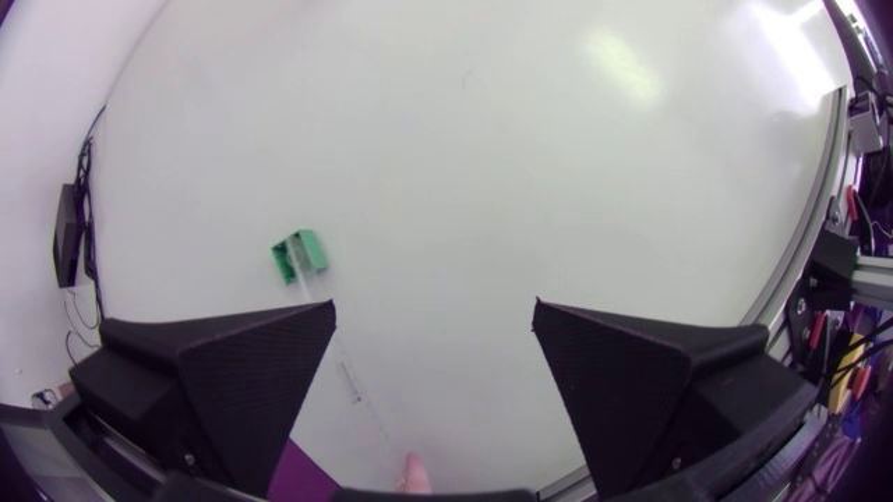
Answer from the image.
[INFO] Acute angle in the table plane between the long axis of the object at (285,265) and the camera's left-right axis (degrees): 70
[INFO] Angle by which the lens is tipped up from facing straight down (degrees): 9
